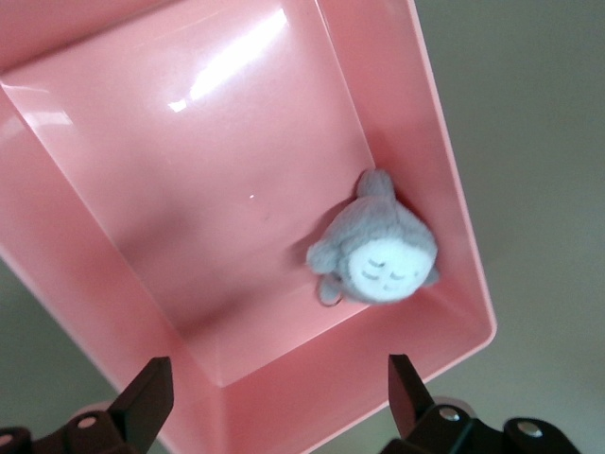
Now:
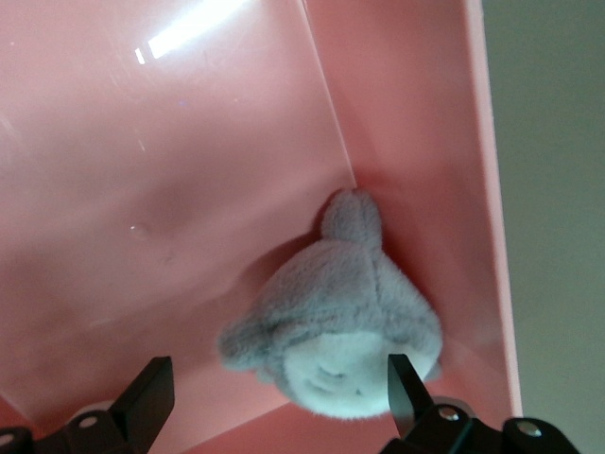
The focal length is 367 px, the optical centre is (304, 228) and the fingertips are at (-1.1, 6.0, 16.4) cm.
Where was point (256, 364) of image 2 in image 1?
[331, 268]
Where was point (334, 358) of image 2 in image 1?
[377, 254]
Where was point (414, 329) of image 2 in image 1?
[420, 238]
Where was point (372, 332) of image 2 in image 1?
[397, 238]
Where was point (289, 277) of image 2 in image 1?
[346, 215]
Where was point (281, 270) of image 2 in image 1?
[338, 216]
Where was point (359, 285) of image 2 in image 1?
[387, 214]
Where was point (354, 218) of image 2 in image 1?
[378, 183]
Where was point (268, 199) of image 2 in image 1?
[323, 176]
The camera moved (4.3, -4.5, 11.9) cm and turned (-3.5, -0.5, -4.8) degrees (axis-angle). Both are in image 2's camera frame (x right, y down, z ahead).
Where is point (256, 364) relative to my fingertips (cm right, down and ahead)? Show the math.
In image 1: (331, 268)
Lens distortion: small
Corrected for the turn = (331, 268) rotated by (3.5, 0.5, 4.8) degrees = (332, 248)
Disparity in y = 248 − 364 = -116 px
Pixels from centre = 248 − 228 = 20 px
Depth = (focal length × move down − pixels from centre × move ahead) / disparity = (367 × (-4.5) − 20 × 11.9) / (-116) = (-1651.5 − 238) / (-116) = -1889.5 / (-116) = 16.3 cm
Right of the camera = (x − centre x) × depth / focal length = (256 − 304) × 16.3 / 367 = -2.1 cm
Down from the camera = (y − centre y) × depth / focal length = (364 − 228) × 16.3 / 367 = 6.0 cm
Offset = (right, down, depth) − fingertips = (-2.1, 6.0, 16.3) − (-1.1, 6.0, 16.4) = (-1.0, 0.0, -0.1) cm
Would closing now pinch that exact spot? yes
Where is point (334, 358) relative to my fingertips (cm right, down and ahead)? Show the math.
In image 1: (377, 254)
Lens distortion: small
Corrected for the turn = (377, 254) rotated by (3.5, 0.5, 4.8) degrees = (379, 238)
Disparity in y = 238 − 358 = -120 px
Pixels from centre = 238 − 228 = 10 px
Depth = (focal length × move down − pixels from centre × move ahead) / disparity = (367 × (-4.5) − 10 × 11.9) / (-120) = (-1651.5 − 119) / (-120) = -1770.5 / (-120) = 14.8 cm
Right of the camera = (x − centre x) × depth / focal length = (334 − 304) × 14.8 / 367 = 1.2 cm
Down from the camera = (y − centre y) × depth / focal length = (358 − 228) × 14.8 / 367 = 5.2 cm
Offset = (right, down, depth) − fingertips = (1.2, 5.2, 14.8) − (-1.1, 6.0, 16.4) = (2.3, -0.8, -1.6) cm
Would closing now pinch that exact spot? maybe
